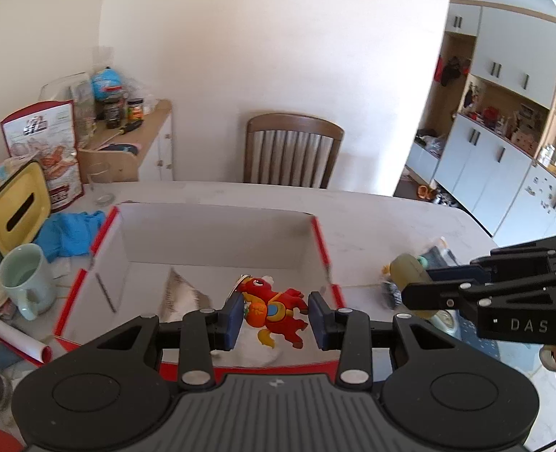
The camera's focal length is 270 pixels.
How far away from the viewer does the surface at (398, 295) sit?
Maybe 38 centimeters.

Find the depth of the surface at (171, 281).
Its depth is about 30 centimeters.

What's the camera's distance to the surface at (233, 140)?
It's roughly 121 centimeters from the lens.

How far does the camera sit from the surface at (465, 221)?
Somewhere near 69 centimeters.

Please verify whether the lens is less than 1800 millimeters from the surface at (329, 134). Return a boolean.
True

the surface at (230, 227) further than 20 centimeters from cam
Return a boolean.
True

